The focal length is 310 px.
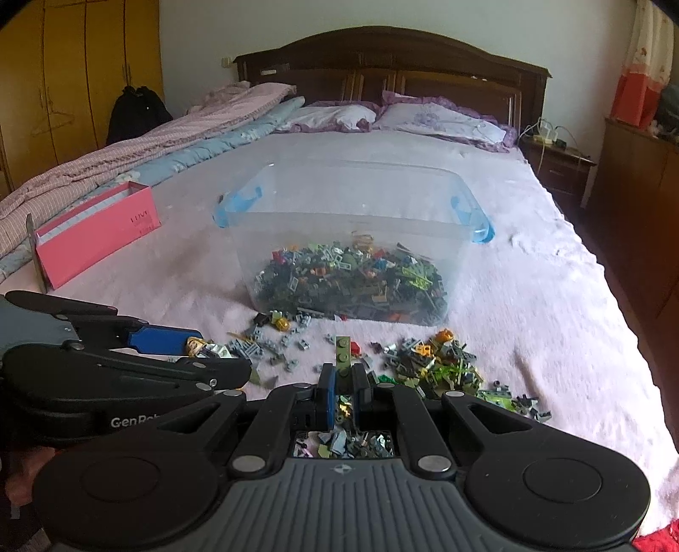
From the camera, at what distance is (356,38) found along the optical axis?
1510mm

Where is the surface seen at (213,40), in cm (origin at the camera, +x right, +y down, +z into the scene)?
(-102.7, -205.0, 174.7)

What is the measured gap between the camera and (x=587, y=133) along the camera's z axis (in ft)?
4.46

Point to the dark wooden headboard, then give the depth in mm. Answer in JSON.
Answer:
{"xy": [394, 64], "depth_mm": 1557}

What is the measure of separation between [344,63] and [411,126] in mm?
744

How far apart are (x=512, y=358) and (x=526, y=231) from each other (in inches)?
15.19

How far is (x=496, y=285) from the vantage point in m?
0.43

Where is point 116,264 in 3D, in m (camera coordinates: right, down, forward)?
(-0.425, -0.060, 0.486)

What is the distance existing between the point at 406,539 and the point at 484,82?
2054 millimetres

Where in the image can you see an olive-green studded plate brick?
(342, 355)

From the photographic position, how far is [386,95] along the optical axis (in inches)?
62.95

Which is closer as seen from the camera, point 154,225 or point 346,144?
point 154,225

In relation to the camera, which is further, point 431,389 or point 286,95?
point 286,95

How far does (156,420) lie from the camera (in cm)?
6.6

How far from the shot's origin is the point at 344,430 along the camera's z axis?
0.859 ft

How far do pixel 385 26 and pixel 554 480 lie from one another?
2186mm

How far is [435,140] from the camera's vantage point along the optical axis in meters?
1.30

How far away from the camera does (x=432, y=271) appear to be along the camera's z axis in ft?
1.03

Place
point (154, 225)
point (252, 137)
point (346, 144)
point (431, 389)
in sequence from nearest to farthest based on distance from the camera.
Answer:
point (431, 389)
point (154, 225)
point (346, 144)
point (252, 137)
